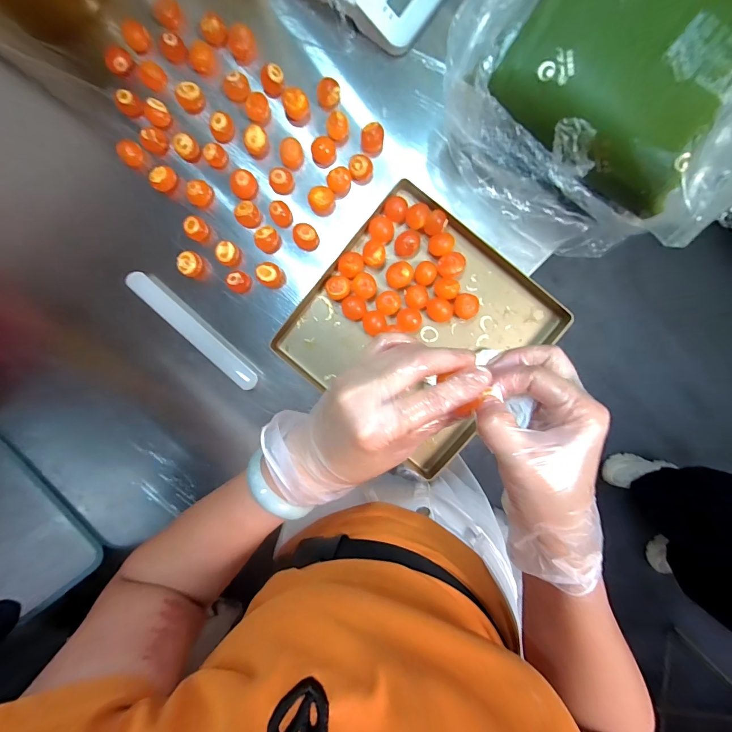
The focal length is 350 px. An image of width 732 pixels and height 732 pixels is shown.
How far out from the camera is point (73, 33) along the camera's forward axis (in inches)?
19.42

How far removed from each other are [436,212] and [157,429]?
0.685 metres

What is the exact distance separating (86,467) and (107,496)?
0.061 metres

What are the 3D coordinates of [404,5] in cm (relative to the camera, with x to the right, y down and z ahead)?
(4.9, -45.1, 43.5)

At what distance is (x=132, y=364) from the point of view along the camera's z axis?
0.722 meters

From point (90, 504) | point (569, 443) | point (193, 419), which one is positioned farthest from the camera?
point (193, 419)

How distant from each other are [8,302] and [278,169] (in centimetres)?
49.4

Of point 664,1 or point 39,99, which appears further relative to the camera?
point 39,99

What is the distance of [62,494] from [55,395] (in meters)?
0.186

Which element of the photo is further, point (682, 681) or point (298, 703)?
point (682, 681)

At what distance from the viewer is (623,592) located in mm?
1415

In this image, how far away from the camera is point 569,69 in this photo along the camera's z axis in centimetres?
32.3

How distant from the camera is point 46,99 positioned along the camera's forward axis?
0.549 metres

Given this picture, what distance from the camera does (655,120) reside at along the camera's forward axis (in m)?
0.317

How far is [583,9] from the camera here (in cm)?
32.7

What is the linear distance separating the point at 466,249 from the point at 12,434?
73.7 centimetres

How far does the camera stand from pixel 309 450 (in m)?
0.228

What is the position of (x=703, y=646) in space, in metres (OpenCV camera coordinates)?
(1.246, 1.035, 1.284)

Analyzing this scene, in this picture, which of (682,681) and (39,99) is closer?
(39,99)

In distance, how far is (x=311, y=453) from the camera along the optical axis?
0.228 m

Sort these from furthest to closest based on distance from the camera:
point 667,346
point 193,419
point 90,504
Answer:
point 667,346 > point 193,419 > point 90,504

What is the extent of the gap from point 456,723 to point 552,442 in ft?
0.487

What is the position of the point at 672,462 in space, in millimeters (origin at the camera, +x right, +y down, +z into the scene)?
(1255, 393, 1424)
